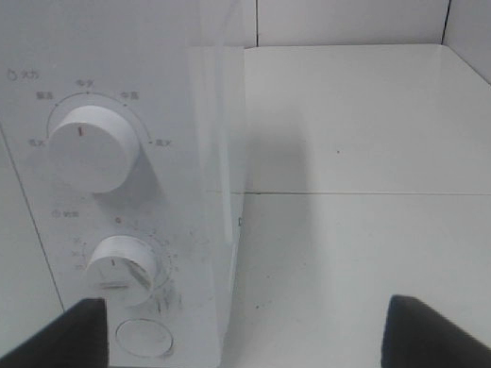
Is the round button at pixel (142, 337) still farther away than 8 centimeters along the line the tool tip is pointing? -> yes
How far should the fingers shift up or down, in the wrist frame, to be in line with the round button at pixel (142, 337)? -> down 11.0 centimeters
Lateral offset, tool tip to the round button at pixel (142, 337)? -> left 6.2 centimeters
